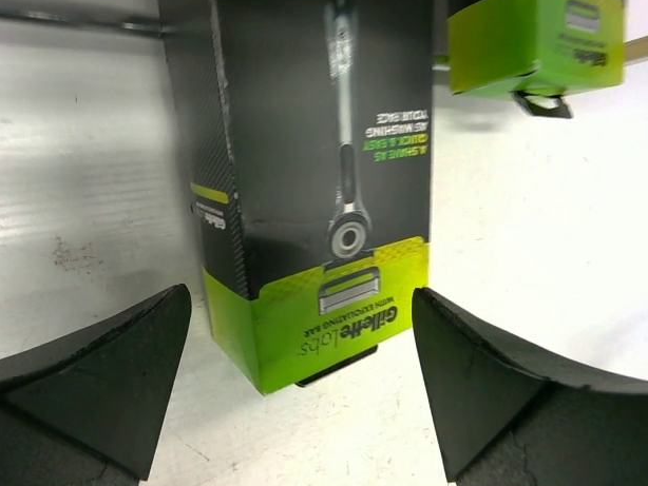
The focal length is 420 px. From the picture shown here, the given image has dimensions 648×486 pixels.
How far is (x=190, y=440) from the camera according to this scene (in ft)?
0.669

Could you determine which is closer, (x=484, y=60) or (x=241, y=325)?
(x=241, y=325)

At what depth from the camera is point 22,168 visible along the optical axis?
0.524 ft

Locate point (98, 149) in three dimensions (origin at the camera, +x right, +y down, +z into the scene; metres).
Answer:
(-0.096, -0.040, 0.174)

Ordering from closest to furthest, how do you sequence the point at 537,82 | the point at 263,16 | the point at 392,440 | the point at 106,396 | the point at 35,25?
the point at 106,396 → the point at 263,16 → the point at 35,25 → the point at 537,82 → the point at 392,440

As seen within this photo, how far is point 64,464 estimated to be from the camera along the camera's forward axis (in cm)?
7.5

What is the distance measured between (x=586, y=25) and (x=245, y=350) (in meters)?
0.249

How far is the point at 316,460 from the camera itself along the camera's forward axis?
0.810ft

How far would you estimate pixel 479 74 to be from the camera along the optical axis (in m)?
0.233

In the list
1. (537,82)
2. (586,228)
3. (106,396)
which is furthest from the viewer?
(586,228)

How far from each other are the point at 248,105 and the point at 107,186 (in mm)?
82

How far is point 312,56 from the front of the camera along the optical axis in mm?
145

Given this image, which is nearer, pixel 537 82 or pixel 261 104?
pixel 261 104

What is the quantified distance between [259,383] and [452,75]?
0.204 metres

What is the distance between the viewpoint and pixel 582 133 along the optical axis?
0.396 metres

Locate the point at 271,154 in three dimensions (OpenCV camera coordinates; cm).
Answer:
(-1.8, -3.1, 14.5)

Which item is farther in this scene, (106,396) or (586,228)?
(586,228)

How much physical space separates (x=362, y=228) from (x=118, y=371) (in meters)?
0.110

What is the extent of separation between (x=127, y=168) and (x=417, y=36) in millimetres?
135

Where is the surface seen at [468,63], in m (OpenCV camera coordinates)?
(0.082, -0.103, 0.238)

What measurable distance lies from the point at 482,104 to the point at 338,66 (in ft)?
0.662

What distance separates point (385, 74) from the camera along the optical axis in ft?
0.537

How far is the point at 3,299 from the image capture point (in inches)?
6.25
